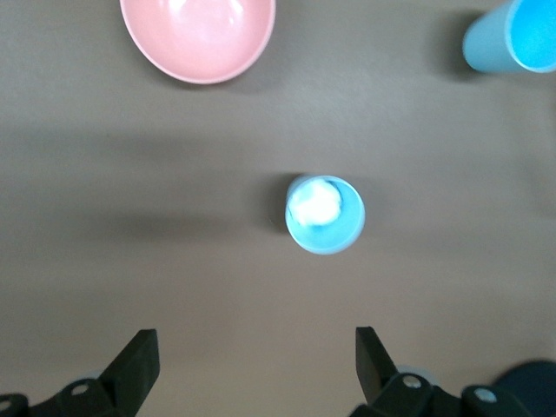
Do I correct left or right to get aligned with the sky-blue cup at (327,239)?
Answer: Right
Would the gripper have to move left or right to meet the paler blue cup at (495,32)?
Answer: Right
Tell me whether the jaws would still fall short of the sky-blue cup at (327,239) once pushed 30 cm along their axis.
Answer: No
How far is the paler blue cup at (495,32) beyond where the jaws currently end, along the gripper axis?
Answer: Around 6.9 in
